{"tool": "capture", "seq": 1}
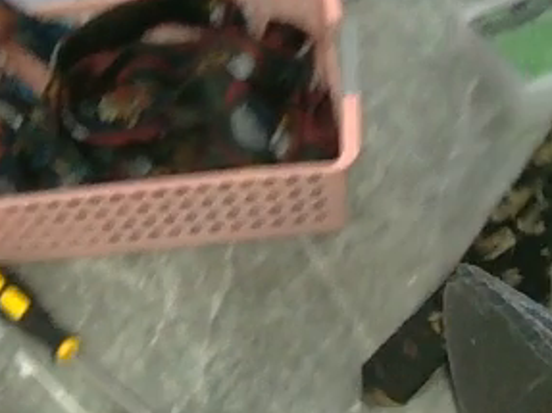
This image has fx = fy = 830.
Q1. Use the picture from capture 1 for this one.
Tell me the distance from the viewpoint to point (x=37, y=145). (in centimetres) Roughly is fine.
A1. 60 cm

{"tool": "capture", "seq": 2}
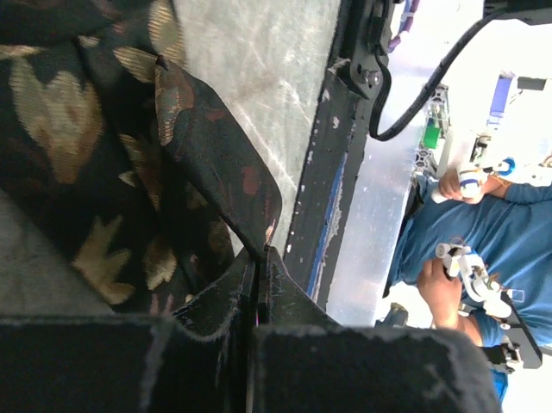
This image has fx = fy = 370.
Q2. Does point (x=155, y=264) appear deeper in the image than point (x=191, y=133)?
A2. yes

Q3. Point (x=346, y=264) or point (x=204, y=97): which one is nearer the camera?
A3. point (x=204, y=97)

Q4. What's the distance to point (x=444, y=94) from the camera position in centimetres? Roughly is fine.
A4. 68 cm

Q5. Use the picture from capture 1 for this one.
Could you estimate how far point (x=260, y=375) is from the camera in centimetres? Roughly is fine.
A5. 54 cm

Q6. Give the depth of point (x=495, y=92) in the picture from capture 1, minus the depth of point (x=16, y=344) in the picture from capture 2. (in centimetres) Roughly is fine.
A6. 63 cm

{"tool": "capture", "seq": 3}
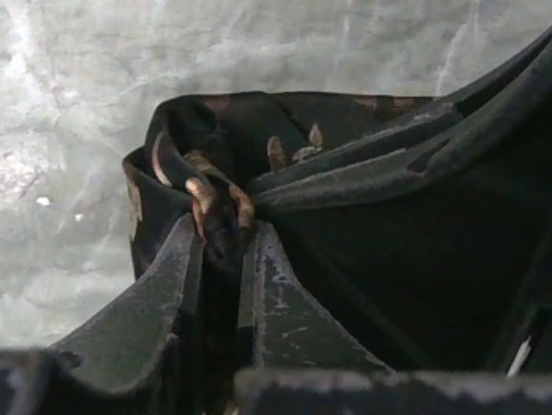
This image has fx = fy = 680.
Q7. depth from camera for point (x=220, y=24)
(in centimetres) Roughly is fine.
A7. 18 cm

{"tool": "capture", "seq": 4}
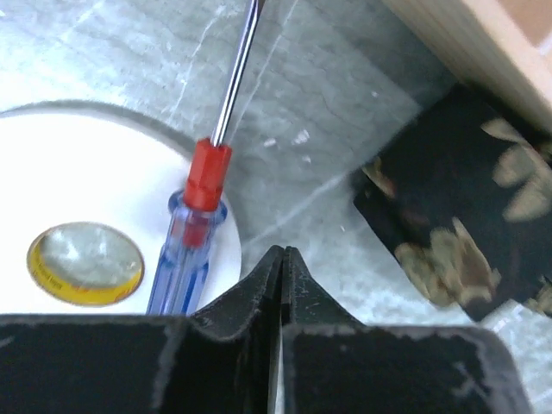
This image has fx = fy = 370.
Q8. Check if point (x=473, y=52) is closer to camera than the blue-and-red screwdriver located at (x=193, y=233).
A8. yes

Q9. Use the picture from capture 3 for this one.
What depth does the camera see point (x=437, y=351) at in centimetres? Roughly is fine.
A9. 14 cm

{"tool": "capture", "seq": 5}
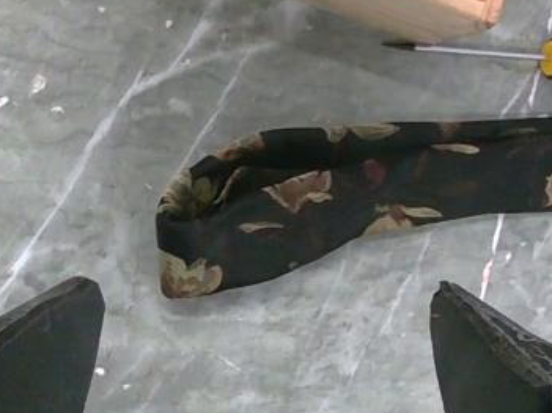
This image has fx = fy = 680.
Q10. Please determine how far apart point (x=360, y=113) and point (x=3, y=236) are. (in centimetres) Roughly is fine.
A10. 14 cm

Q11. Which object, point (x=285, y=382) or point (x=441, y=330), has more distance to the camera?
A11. point (x=285, y=382)

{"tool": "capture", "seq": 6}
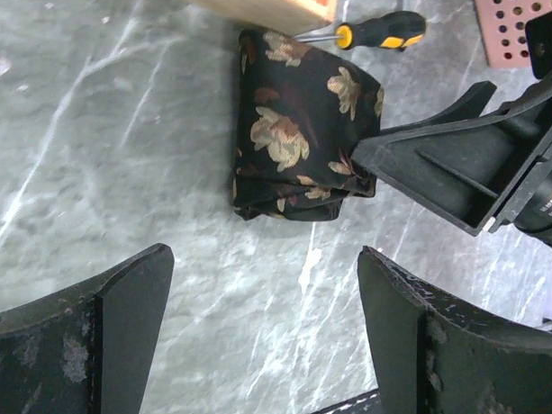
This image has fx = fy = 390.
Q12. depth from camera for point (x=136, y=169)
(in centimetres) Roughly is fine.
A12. 20 cm

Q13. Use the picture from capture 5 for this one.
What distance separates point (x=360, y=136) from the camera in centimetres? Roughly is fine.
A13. 26 cm

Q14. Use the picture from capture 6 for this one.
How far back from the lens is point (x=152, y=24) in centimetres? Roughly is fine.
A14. 19 cm

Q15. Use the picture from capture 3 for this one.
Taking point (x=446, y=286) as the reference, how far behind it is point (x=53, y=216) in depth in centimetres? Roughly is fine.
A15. 7 cm

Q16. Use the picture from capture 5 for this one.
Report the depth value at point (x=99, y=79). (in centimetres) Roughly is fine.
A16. 23 cm

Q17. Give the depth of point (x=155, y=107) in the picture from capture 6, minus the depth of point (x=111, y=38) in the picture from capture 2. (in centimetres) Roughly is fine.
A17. 11 cm

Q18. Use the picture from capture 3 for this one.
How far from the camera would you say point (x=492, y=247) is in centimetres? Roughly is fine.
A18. 12 cm

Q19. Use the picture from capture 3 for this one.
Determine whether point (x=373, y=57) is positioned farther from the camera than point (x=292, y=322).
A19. yes

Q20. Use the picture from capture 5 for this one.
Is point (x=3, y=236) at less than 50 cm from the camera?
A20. yes

